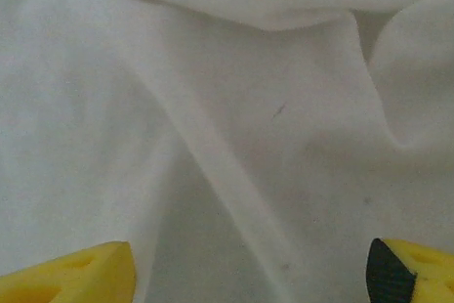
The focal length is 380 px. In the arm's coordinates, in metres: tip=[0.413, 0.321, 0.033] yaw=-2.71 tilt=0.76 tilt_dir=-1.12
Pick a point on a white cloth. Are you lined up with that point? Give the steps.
White cloth: at (246, 116)
Going straight down, the gripper lands at: (252, 257)
Error right in the image ≈ -0.001 m
Error up in the image ≈ 0.041 m
Image right, in the arm's axes = (cos(yaw), sin(yaw)) = (cos(-2.71), sin(-2.71)) = (-0.908, -0.418)
Image up, in the arm's axes = (-sin(yaw), cos(yaw)) = (0.418, -0.908)
Move = error right × image right + error up × image up = -0.001 × (-0.908, -0.418) + 0.041 × (0.418, -0.908) = (0.018, -0.037) m
New position = tip + move = (0.413, 0.321) + (0.018, -0.037) = (0.431, 0.284) m
Distance to move = √(0.018² + (-0.037)²) = 0.041 m
Lined up (within 0.02 m)? 0.041 ≥ 0.02, so no
